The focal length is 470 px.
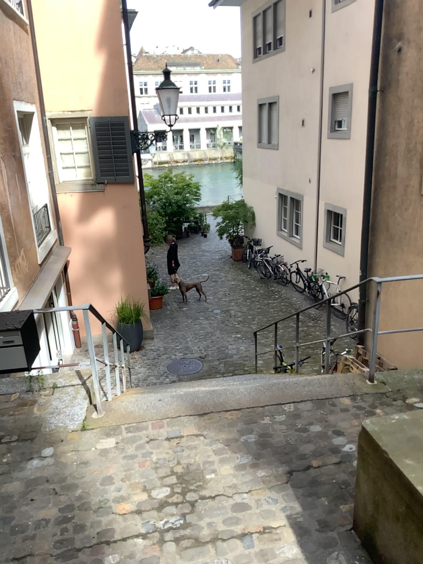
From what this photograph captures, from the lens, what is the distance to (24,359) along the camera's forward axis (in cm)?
308

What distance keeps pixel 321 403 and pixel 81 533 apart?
1939mm

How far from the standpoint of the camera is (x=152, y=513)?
8.61ft

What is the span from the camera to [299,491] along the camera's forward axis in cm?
272

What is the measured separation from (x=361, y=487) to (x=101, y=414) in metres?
2.05

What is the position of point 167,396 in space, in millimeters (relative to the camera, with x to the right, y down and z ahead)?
(-350, 981, 3793)

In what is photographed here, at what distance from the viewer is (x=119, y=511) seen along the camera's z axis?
265 cm

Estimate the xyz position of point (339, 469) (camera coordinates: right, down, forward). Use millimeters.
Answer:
(792, 1191, 2873)

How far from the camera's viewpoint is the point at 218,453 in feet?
10.1

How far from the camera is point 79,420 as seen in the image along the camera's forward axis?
3.51m

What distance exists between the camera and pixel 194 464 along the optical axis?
9.80ft

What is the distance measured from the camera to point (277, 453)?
3047mm

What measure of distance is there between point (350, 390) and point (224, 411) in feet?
3.40

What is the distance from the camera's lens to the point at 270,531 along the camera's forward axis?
8.11ft

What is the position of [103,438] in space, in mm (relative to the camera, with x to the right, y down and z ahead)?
(-753, 1144, 3285)
